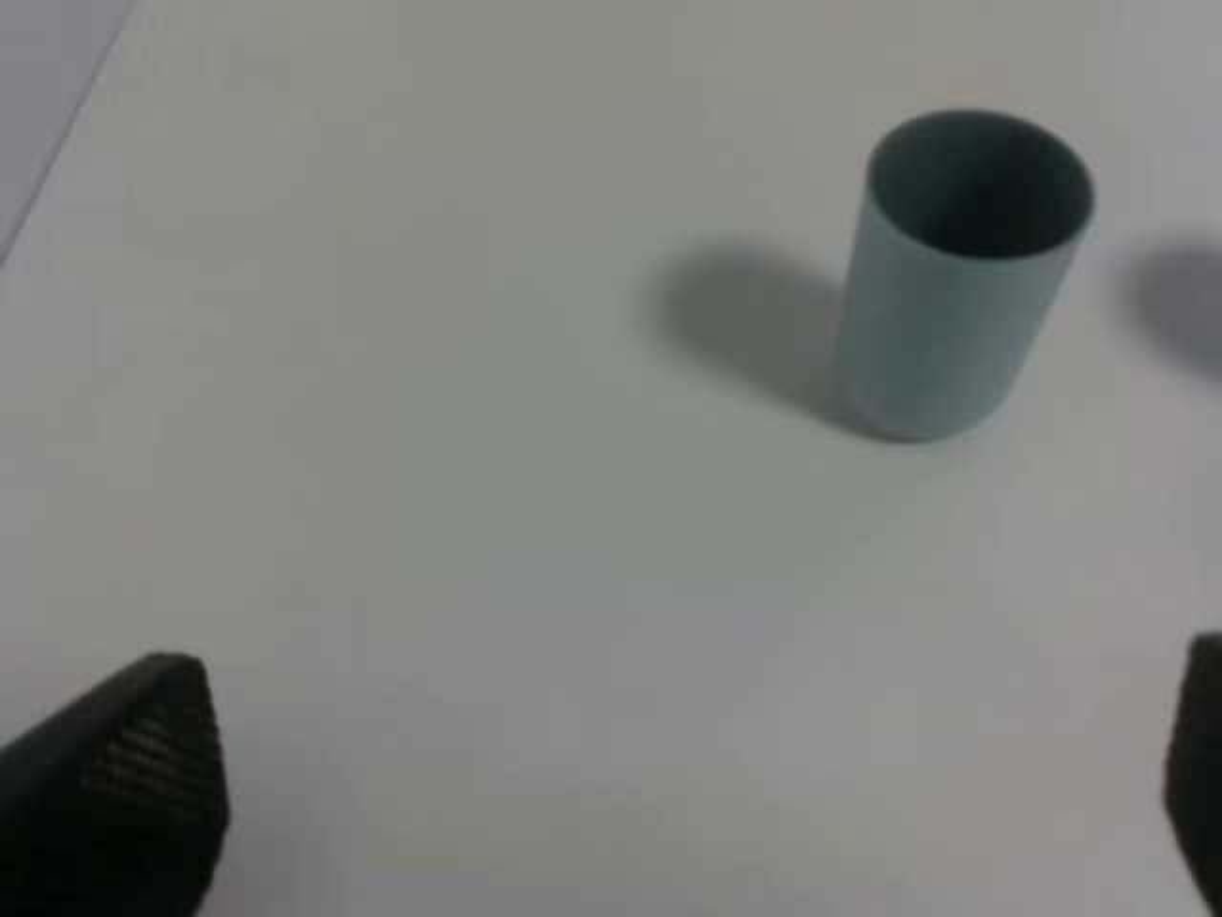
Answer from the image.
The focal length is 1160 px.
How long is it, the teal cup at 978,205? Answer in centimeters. 11.2cm.
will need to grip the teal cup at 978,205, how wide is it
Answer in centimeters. 6.4cm.
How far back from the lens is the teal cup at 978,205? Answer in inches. 15.3in.
